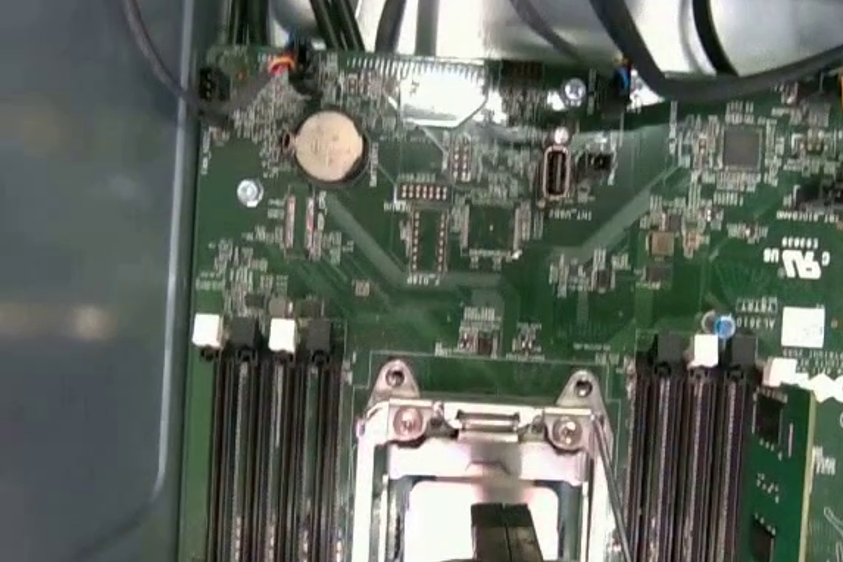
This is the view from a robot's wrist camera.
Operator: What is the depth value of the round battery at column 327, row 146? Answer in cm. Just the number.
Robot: 16.7
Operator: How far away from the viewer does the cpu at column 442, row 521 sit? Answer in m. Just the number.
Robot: 0.166
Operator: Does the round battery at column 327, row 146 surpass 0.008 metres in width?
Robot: yes
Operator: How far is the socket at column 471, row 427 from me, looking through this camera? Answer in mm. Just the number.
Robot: 168
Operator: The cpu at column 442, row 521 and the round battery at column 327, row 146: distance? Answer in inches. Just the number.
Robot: 4.4
